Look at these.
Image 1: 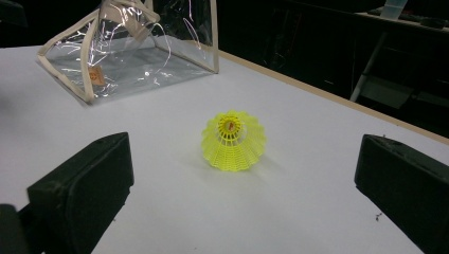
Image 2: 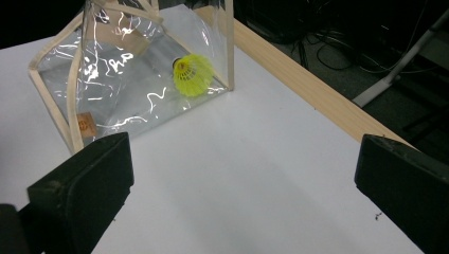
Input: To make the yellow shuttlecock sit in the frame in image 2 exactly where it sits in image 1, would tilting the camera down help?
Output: no
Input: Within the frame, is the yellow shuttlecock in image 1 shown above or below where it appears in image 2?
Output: below
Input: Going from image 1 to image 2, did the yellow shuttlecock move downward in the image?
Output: no
